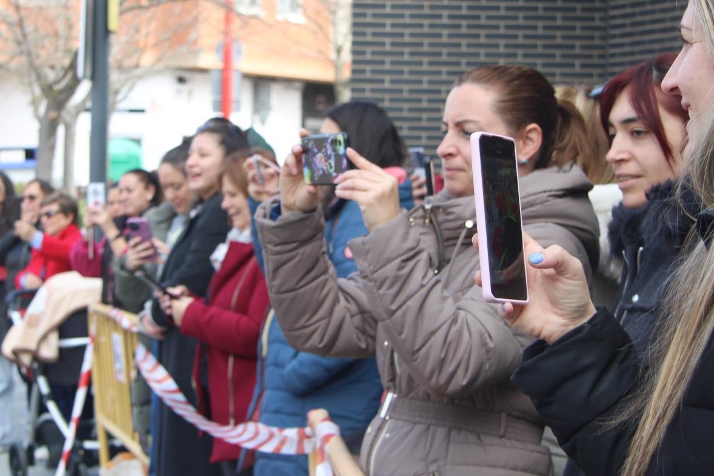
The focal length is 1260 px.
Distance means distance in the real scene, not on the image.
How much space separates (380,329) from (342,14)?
1493 inches

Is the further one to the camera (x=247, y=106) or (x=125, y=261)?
(x=247, y=106)

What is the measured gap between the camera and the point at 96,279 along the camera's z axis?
826cm

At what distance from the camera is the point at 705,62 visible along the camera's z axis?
1827mm

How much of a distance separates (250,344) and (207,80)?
1443 inches

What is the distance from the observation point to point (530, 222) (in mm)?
3229

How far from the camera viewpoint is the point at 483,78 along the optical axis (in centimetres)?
344

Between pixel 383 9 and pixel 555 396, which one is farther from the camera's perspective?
pixel 383 9

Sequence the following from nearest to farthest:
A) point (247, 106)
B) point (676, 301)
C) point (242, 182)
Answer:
point (676, 301)
point (242, 182)
point (247, 106)

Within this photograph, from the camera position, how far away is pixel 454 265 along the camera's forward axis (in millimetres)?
3273

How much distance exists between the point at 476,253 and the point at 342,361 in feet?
4.09

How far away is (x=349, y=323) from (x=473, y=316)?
35.0 inches

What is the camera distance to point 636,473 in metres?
1.71

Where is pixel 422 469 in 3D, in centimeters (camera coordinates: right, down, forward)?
(16, 56, 307)

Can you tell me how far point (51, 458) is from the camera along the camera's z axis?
8.58m

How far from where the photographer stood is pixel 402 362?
3.05 meters

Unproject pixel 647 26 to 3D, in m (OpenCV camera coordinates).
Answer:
(2.32, -1.69, 10.23)

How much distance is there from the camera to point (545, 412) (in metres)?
1.84

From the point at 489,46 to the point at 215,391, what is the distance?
5.80 meters

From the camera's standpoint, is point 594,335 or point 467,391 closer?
point 594,335

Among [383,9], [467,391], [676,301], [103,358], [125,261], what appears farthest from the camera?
[383,9]

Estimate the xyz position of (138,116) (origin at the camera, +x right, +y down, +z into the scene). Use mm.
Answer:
(-7224, -4032, 41303)

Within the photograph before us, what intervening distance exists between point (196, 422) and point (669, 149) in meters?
2.59
